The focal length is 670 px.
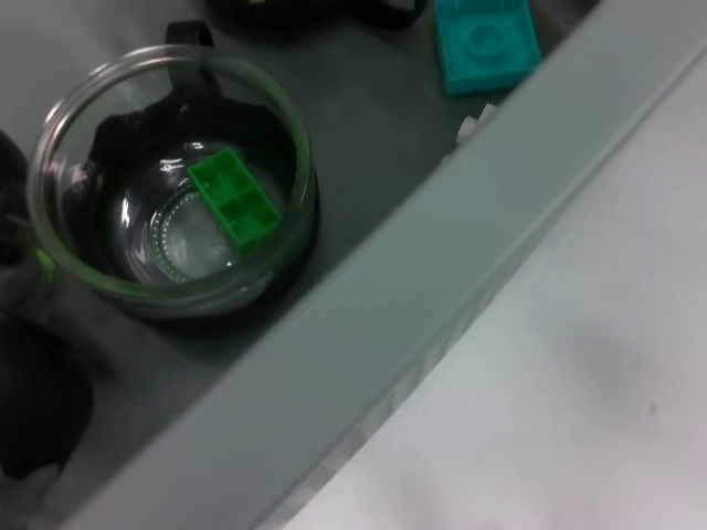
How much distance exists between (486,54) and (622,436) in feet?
0.417

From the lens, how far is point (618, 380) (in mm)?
205

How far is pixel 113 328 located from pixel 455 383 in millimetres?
109

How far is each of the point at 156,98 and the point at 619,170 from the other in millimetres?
149

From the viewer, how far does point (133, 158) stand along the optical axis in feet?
0.668

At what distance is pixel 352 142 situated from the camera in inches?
9.07

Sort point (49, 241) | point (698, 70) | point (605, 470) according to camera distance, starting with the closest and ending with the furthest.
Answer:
point (49, 241), point (605, 470), point (698, 70)

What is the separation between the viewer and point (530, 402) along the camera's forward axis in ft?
0.670

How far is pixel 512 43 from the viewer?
8.83 inches

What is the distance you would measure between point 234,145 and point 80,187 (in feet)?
0.159

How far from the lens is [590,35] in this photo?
6.4 centimetres

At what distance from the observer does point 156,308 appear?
171 millimetres

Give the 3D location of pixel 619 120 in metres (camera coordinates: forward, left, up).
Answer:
(0.061, -0.024, 0.013)

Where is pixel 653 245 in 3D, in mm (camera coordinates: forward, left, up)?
(217, -98, 8)

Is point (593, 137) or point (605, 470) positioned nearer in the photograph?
point (593, 137)

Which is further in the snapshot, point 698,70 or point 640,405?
point 698,70

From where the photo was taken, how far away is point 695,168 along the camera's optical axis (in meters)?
0.224

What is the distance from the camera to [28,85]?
0.794 ft

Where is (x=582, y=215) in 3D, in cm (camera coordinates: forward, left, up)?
(22.1, -7.7, 1.7)

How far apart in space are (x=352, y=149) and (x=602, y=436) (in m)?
0.120

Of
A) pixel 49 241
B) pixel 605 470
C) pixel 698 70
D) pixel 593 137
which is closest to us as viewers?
pixel 593 137

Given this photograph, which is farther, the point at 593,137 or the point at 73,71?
the point at 73,71

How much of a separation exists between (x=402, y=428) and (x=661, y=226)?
106 mm
